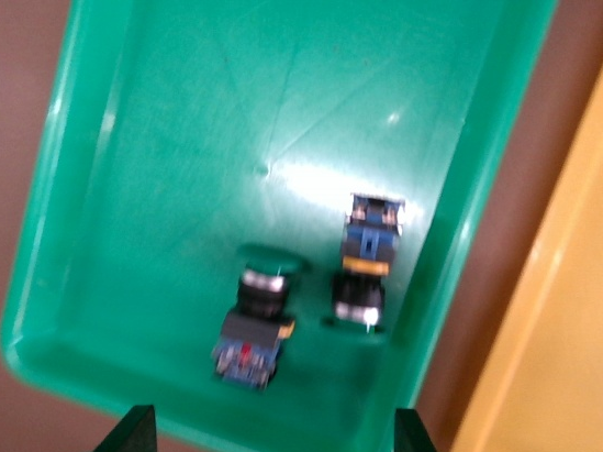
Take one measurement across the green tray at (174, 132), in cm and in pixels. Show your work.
True span ≈ 25.0 cm
Edge pixels: (49, 106), (466, 255)
Apparent span = sqrt((466 - 49)^2 + (255 - 106)^2) = 443 px
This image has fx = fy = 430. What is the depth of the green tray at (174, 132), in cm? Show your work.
Depth = focal length * true span / apparent span = 430 * 25.0 / 443 = 24.3 cm
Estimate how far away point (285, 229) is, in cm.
25.9
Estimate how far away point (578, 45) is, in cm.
23.1
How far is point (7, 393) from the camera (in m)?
0.290
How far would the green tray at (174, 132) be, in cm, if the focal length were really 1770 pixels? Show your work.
Depth = focal length * true span / apparent span = 1770 * 25.0 / 443 = 99.9 cm
